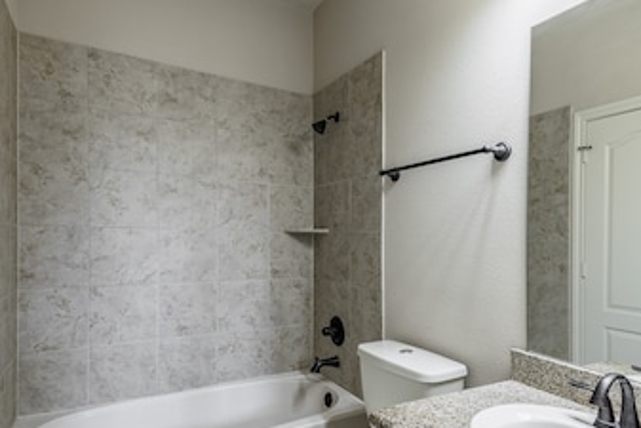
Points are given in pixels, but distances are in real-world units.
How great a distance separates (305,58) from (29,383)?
2175 millimetres

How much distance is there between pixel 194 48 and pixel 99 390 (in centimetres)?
176

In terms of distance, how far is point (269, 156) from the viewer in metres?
2.40

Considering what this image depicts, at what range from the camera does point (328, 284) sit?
2.29 meters

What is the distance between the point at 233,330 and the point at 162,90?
1.30m

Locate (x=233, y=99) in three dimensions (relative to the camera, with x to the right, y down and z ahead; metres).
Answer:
(-0.47, -0.61, 2.31)

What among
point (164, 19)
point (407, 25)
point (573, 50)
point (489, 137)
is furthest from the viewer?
point (164, 19)

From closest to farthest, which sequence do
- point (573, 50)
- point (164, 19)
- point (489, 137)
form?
point (573, 50) → point (489, 137) → point (164, 19)

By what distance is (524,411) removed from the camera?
3.05ft

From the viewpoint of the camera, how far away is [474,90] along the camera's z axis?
4.65 feet

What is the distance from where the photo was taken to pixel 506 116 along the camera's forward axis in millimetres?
1296

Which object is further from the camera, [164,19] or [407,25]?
[164,19]

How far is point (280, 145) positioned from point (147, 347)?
4.23ft

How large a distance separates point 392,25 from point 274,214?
115 centimetres

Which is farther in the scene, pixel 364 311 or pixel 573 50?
pixel 364 311

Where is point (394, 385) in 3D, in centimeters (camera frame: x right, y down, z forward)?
(27, 63, 145)

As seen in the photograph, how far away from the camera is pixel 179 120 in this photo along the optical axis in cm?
217

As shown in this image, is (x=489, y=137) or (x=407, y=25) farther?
(x=407, y=25)

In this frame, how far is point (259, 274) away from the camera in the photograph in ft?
7.65

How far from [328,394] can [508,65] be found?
66.7 inches

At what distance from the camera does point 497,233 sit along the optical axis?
51.4 inches

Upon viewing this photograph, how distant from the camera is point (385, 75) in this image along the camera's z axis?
1880 millimetres

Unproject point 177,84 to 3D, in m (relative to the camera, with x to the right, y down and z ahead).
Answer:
(-0.72, -0.65, 2.17)
